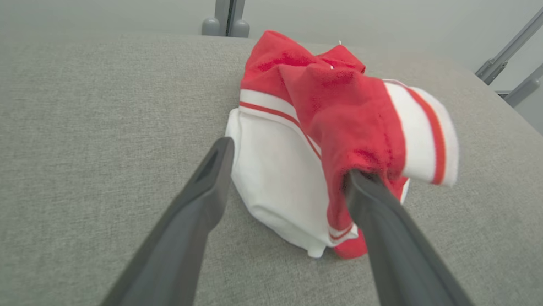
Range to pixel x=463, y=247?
22.2cm.
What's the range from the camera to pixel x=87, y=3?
49.5cm.
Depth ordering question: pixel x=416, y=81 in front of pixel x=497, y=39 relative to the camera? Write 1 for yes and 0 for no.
1
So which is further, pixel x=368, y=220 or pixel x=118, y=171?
Pixel x=118, y=171.
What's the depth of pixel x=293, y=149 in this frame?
18.9cm.
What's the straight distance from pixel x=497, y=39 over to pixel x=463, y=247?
104.2cm.
